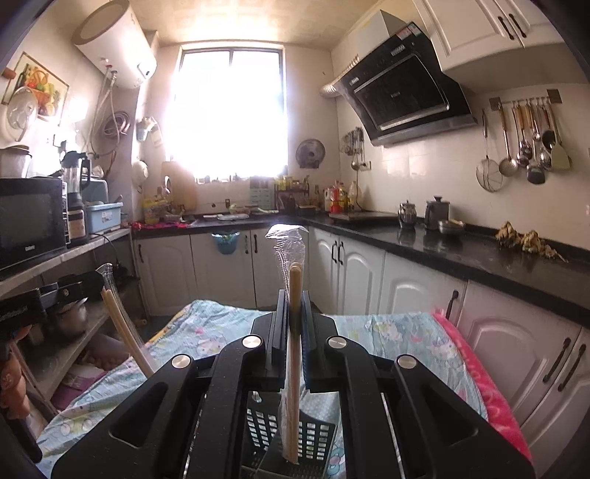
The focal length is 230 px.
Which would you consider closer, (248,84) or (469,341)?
(469,341)

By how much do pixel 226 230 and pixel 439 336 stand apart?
131.3cm

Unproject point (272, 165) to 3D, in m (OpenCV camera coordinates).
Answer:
(-0.200, -0.718, 2.037)

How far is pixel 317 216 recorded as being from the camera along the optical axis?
1695 millimetres

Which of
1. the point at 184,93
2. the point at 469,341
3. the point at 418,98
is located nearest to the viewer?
the point at 469,341

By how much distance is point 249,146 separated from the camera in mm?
1965

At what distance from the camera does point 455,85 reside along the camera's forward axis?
651 mm

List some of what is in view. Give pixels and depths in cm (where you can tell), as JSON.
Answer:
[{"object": "basket", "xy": [317, 438]}, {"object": "black countertop", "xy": [461, 251], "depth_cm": 58.4}, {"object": "microwave", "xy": [29, 217]}]

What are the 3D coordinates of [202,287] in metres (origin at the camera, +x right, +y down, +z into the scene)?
(-0.634, 0.319, 1.462)

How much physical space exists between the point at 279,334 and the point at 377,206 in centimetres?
176.2

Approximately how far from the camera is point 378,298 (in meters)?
0.902

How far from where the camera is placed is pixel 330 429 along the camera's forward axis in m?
0.174

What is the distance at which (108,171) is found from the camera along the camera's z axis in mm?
1245

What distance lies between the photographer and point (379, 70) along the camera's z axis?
0.960 meters

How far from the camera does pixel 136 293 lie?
126.6 cm

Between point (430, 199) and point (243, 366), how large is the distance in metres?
1.405

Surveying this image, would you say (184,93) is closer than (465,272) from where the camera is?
No

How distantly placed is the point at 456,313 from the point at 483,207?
66.5 cm
